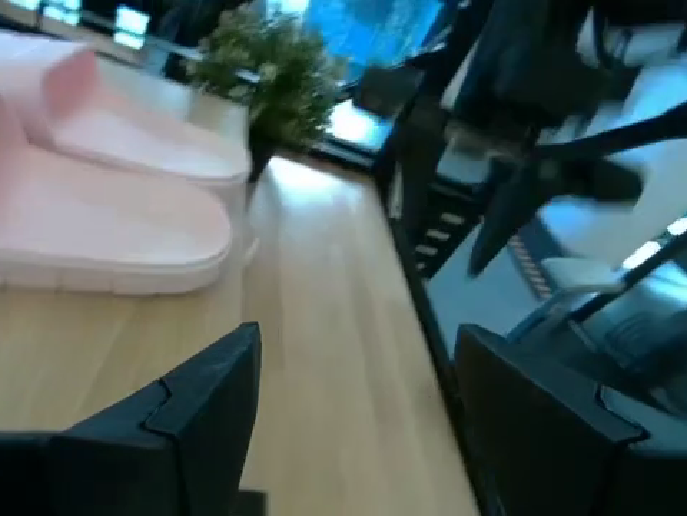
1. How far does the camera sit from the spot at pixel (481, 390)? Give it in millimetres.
86
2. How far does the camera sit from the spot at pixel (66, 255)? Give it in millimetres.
216
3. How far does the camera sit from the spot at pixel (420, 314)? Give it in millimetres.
625
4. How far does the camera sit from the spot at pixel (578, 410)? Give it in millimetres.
66
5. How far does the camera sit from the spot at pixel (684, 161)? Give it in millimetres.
3020
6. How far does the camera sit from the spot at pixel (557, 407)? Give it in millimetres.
67
